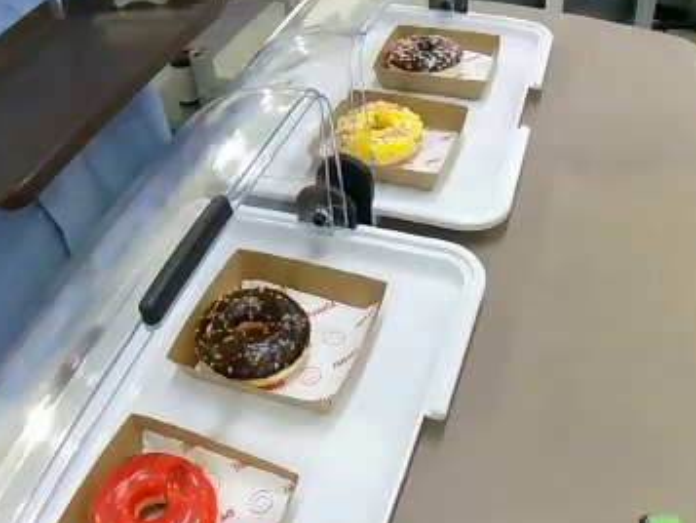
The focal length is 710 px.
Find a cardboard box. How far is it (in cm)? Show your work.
Pixel: (353, 291)
Endpoints: (195, 305), (365, 349)
Size in the image = √((365 − 195)² + (349 − 305)²) = 176 px
True size ≈ 14.5 cm
Distance from the camera = focal length × true size ÷ size in the image = 710 × 14.5 ÷ 176 = 58.5 cm
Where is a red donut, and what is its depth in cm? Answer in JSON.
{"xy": [154, 506], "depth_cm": 45.9}
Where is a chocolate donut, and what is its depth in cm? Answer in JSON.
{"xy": [254, 332], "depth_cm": 54.6}
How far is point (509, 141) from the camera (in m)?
0.718
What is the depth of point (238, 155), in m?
0.440
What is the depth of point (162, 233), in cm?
39.6
